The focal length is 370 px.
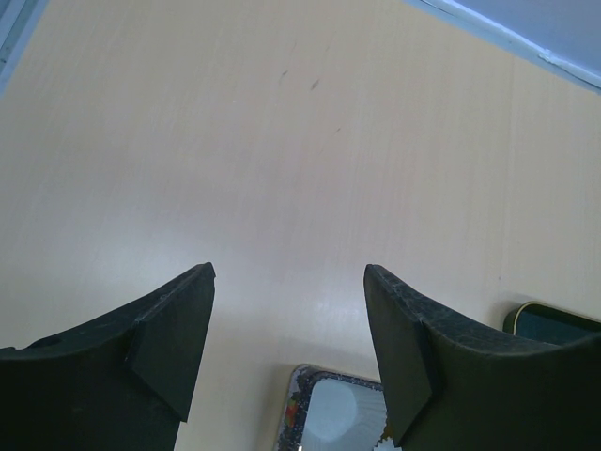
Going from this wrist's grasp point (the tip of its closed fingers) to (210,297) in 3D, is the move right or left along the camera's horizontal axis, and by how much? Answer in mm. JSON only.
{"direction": "left", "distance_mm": 31}

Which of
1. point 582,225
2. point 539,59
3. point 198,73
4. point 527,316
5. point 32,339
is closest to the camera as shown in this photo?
point 32,339

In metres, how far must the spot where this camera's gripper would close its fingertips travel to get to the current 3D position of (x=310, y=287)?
0.19

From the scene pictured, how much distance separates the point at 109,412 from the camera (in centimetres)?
7.1

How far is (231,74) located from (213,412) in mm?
306

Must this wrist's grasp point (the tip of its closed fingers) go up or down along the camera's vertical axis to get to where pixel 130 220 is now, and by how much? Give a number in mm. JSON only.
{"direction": "up", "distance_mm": 25}

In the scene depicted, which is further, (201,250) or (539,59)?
(539,59)

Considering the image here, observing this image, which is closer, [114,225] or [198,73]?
[114,225]

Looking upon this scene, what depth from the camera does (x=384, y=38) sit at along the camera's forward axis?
0.42 m

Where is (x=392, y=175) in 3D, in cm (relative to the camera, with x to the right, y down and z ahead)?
(9.5, -5.9, 38.7)

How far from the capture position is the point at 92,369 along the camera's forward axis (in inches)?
2.57

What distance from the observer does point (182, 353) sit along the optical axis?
11.3 centimetres

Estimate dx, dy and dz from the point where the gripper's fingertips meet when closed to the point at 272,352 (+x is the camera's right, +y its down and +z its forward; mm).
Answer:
(-20, 89, 167)

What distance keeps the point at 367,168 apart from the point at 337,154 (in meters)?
0.04

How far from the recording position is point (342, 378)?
28.3 centimetres

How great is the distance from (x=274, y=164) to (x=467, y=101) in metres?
0.26

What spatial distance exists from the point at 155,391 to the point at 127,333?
0.85 inches

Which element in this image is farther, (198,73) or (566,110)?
(566,110)

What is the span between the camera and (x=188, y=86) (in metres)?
0.34

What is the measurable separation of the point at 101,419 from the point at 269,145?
0.31m

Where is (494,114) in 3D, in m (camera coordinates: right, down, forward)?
(0.235, -0.143, 0.447)

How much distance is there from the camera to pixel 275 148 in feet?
1.17

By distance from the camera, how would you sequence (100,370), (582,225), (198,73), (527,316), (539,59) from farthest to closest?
(539,59) > (582,225) > (527,316) > (198,73) > (100,370)

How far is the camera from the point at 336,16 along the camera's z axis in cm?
41.0

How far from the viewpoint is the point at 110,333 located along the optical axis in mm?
79

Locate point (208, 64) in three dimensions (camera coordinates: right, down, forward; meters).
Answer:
(-0.091, -0.161, 0.354)

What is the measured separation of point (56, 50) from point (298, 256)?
0.28m
